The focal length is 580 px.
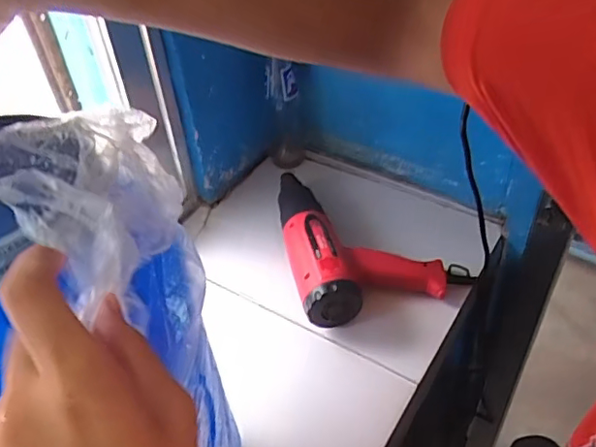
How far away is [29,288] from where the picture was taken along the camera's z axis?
8.13 inches

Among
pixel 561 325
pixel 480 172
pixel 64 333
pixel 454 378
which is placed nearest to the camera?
pixel 64 333

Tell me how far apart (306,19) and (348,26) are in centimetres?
2.3

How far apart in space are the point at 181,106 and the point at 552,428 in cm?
139.4

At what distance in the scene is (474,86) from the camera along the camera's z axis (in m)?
0.296

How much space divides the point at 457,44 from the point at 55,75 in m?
0.826

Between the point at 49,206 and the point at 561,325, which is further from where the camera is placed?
the point at 561,325

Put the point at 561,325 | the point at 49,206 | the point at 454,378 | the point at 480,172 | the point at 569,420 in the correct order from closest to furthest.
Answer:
the point at 49,206 → the point at 480,172 → the point at 454,378 → the point at 569,420 → the point at 561,325

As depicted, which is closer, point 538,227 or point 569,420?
point 538,227

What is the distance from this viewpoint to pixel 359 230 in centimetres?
96.6

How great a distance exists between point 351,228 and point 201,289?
24.14 inches

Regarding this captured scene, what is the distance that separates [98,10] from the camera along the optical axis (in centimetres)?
33.6

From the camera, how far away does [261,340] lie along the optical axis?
0.748 meters

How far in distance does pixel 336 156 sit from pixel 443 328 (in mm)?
378

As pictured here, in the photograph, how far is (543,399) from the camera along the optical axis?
68.50 inches

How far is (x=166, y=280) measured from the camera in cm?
36.1

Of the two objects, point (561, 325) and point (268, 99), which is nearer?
point (268, 99)

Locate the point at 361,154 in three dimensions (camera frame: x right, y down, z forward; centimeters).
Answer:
(11.1, -11.9, 99.9)

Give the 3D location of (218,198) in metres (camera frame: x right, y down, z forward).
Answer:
(-0.129, -0.041, 0.956)

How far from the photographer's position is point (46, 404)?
192 mm

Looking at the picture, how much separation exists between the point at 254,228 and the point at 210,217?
0.250 feet

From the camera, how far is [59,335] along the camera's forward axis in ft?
0.663

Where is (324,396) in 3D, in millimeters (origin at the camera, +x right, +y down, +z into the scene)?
(32, 208, 699)
